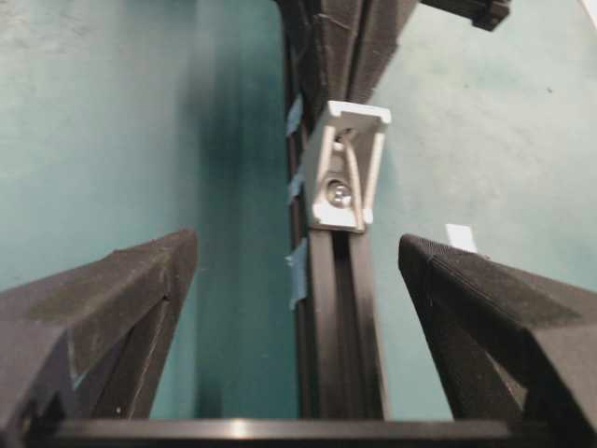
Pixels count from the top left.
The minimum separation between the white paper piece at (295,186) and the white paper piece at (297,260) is 0.8 inches.
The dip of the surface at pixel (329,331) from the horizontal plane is 2°.
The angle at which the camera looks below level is 53°.
